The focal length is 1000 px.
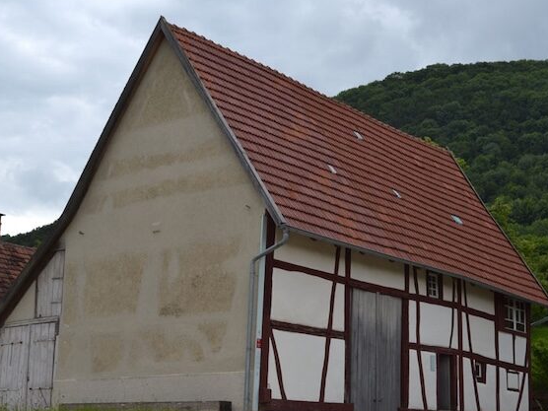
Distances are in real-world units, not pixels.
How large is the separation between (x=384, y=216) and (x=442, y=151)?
349 inches

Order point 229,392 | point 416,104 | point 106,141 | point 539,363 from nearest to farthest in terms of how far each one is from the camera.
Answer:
point 229,392 → point 106,141 → point 539,363 → point 416,104

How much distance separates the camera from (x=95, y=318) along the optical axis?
22303 mm

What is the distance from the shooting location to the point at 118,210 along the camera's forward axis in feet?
74.0

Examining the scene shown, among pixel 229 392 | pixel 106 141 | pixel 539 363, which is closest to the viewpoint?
pixel 229 392

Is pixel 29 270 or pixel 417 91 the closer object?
pixel 29 270

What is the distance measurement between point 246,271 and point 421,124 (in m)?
48.3

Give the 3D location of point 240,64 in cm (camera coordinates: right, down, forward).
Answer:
(-77, -328, 2337)

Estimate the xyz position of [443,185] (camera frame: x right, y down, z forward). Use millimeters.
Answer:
(4769, -556, 28303)

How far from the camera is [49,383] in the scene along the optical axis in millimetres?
23541

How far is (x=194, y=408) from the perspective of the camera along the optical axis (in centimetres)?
1870

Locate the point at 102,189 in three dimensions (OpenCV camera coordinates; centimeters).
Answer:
(-397, -36, 2311)

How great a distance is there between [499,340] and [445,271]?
4.43 m

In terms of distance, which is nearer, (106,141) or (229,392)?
(229,392)

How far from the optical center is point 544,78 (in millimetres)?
74680

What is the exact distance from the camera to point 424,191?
26.5m

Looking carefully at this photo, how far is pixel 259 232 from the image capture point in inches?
760

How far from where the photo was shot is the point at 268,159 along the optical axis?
802 inches

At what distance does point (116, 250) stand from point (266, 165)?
14.4ft

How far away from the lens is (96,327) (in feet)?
72.8

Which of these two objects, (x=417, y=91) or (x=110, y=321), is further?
(x=417, y=91)

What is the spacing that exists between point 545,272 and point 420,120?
2401 cm

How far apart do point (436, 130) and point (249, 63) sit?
139ft
